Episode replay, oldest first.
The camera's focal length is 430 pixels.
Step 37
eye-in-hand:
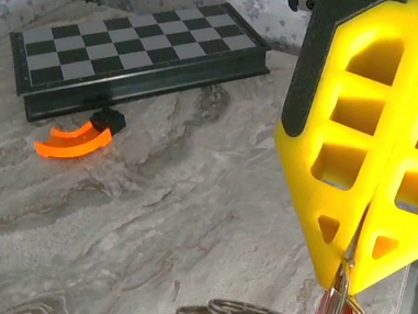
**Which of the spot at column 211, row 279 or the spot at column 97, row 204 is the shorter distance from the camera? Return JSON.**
{"result": "spot at column 211, row 279"}

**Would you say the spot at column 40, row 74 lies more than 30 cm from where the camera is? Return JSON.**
{"result": true}

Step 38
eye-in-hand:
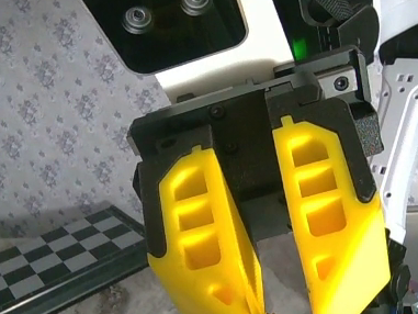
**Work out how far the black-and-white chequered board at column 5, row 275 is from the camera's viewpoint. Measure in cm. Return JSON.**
{"result_cm": 67.1}

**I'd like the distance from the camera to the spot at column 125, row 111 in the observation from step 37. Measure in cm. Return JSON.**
{"result_cm": 61.4}

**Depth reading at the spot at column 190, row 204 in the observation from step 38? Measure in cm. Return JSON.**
{"result_cm": 13.2}

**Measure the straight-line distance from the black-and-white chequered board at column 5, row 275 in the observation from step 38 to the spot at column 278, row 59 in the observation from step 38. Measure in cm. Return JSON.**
{"result_cm": 63.7}

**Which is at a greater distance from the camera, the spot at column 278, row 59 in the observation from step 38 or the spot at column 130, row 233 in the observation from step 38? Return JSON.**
{"result": "spot at column 130, row 233 in the observation from step 38"}

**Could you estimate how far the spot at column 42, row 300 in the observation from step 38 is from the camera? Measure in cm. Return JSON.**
{"result_cm": 61.5}

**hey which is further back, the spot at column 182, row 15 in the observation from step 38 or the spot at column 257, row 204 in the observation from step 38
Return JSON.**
{"result": "spot at column 257, row 204 in the observation from step 38"}

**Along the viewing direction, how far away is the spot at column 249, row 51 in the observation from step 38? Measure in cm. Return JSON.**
{"result_cm": 16.8}

